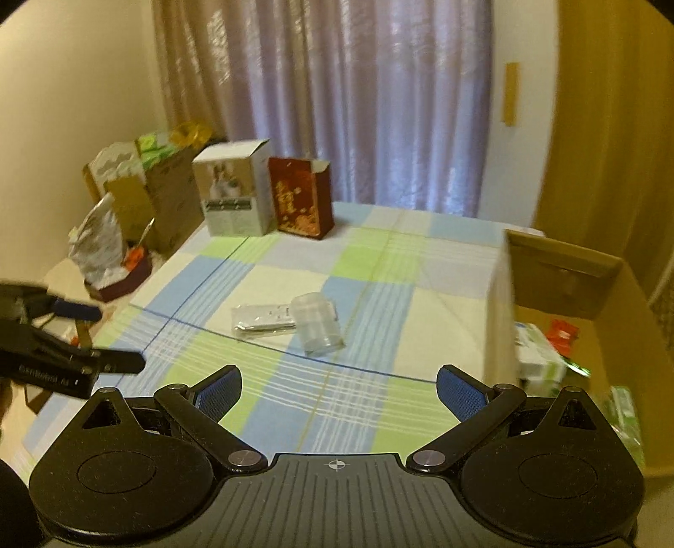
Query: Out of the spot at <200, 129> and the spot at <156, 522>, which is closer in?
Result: I'd say the spot at <156, 522>.
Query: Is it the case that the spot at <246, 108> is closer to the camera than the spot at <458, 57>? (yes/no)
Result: No.
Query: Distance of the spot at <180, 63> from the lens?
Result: About 4.3 ft.
